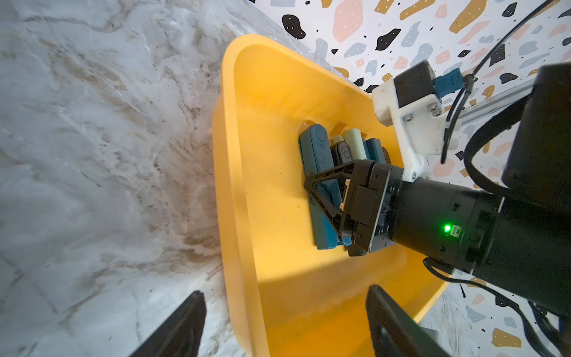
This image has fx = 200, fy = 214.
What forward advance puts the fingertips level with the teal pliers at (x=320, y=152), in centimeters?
17.0 cm.
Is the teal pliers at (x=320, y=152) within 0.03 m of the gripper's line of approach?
No.
